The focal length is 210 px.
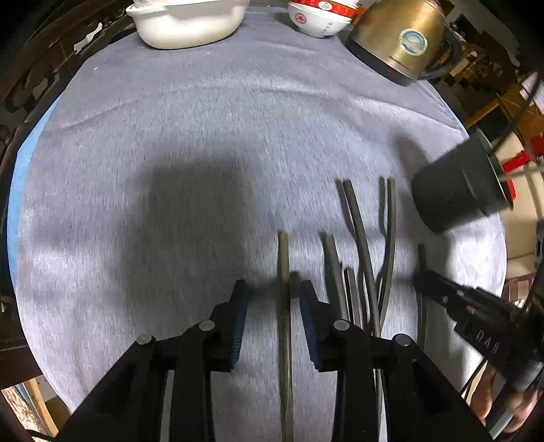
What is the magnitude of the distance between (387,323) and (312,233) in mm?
101

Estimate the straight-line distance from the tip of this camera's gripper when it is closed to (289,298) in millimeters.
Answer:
14

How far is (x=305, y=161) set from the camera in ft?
0.529

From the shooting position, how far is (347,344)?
0.064 meters

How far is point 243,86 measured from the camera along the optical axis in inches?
6.73

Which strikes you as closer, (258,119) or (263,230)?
(263,230)

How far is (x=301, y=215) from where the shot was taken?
149 millimetres

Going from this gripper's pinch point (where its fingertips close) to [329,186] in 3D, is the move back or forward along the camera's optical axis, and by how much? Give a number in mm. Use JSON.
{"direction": "forward", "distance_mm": 30}

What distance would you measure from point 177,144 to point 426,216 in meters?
0.240

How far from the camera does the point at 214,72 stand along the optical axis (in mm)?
170

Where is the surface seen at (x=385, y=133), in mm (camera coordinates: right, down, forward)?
(132, -116, 197)

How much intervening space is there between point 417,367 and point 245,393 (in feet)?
0.366

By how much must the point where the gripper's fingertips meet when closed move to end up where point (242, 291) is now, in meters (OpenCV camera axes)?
(-0.015, -0.004, -0.023)

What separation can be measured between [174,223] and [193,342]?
8.6cm

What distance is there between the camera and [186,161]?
14.0cm

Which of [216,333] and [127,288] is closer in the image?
[216,333]

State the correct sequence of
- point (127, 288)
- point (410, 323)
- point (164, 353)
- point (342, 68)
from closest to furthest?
point (164, 353) < point (127, 288) < point (410, 323) < point (342, 68)

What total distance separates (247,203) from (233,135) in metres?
0.061

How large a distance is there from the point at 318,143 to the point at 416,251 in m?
0.138

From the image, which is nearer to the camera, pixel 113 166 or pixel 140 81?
pixel 113 166

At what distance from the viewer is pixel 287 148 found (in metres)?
0.161

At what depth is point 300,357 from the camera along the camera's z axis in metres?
0.125

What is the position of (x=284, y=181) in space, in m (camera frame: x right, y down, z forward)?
(0.010, -0.039, 0.153)

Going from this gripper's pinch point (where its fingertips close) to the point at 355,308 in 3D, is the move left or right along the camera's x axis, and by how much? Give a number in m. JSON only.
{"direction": "right", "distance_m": 0.062}

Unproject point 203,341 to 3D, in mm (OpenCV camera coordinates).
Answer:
(-25, 39, 66)

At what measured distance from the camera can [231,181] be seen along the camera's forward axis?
0.144 m

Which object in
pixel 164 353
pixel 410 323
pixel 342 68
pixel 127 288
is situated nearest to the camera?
pixel 164 353
